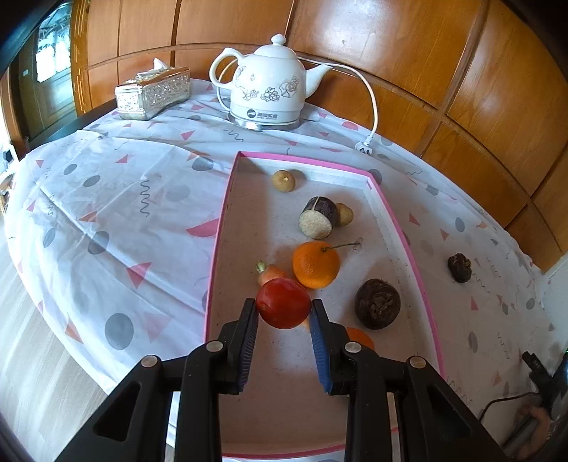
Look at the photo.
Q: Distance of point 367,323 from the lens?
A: About 0.164m from the camera.
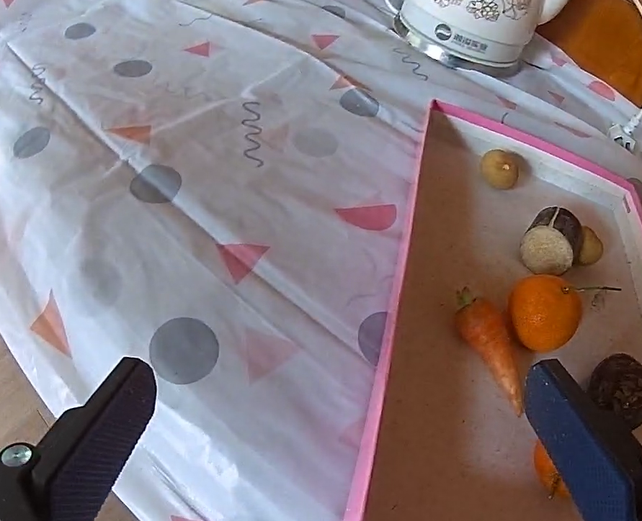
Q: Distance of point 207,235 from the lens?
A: About 0.222m from the camera.
